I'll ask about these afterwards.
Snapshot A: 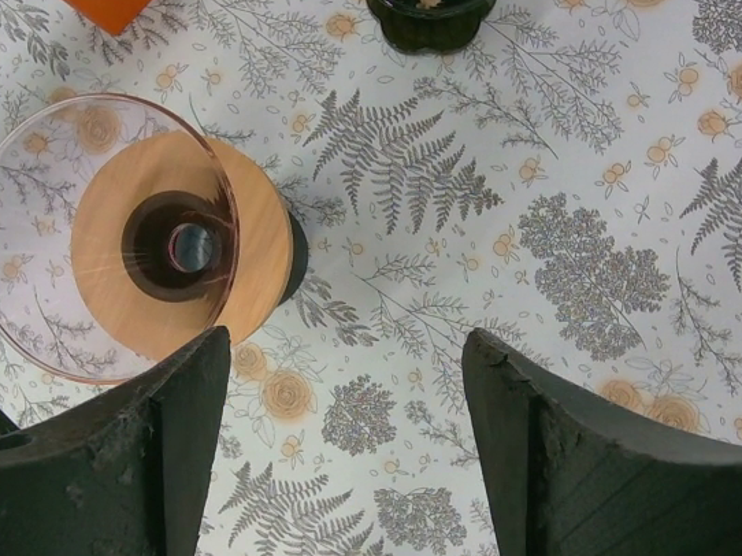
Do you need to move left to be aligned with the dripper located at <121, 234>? Yep.
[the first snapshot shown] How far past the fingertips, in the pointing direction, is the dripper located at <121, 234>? 11.3 centimeters.
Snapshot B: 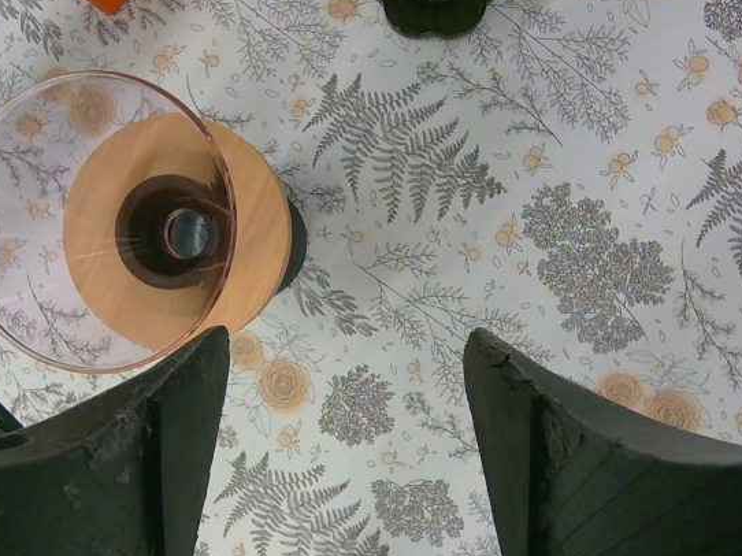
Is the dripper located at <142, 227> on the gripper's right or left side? Left.
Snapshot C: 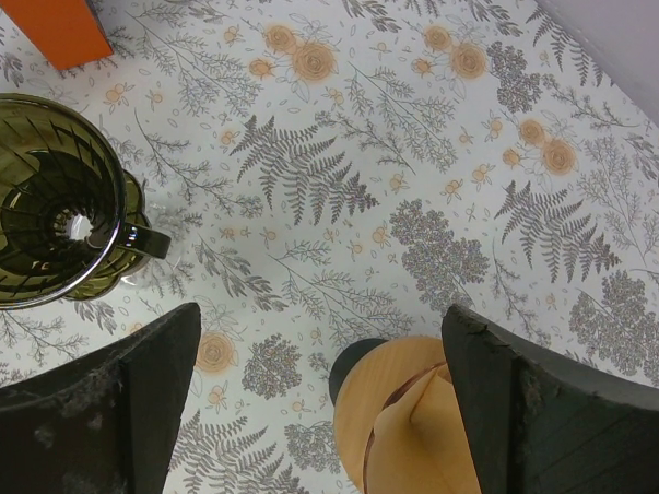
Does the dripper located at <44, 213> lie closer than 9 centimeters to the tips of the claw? Nope.
